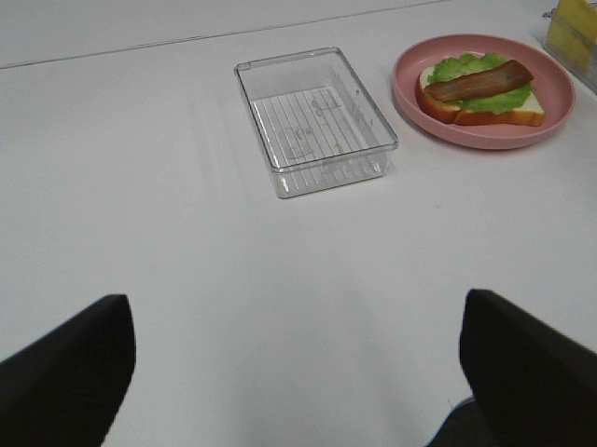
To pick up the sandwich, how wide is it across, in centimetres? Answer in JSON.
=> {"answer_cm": 13.3}
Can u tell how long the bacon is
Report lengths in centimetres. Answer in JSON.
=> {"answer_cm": 11.9}
